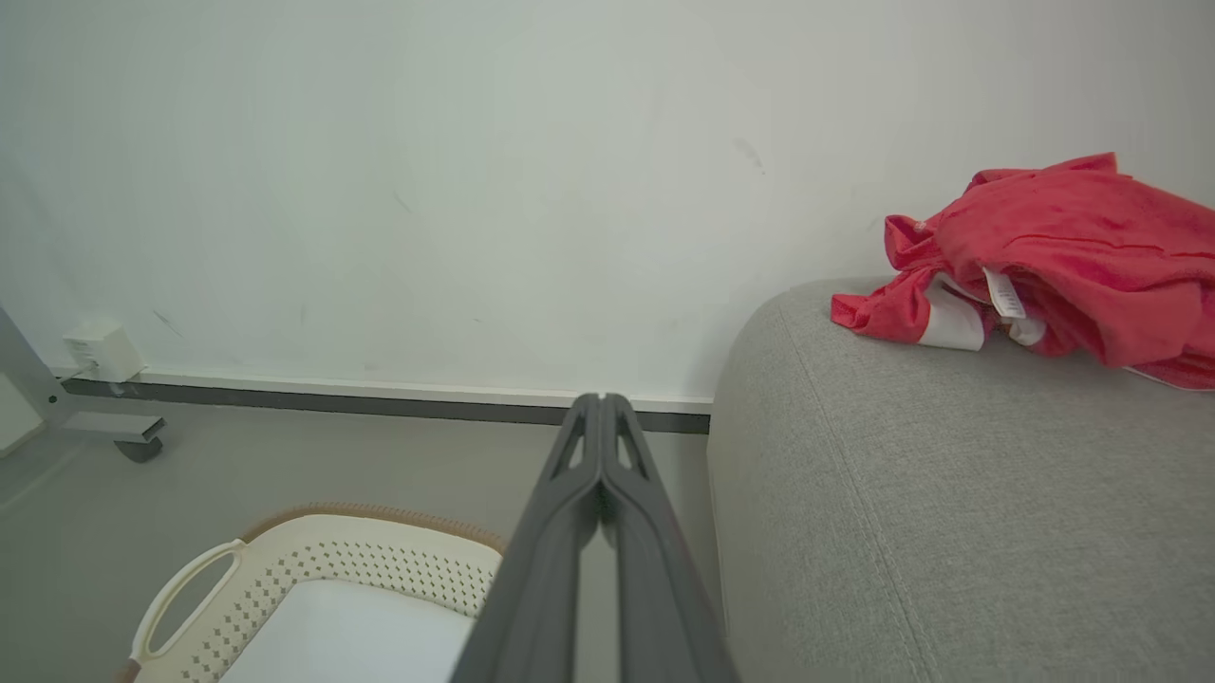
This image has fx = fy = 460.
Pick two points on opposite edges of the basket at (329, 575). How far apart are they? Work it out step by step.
Physical size ≈ 29.5 cm
Edges: (141, 623), (493, 535)
Size in the image = √((493 - 141)² + (623 - 535)²) = 363 px
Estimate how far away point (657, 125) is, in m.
0.51
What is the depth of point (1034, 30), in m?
0.41
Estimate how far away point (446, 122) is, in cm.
53.0
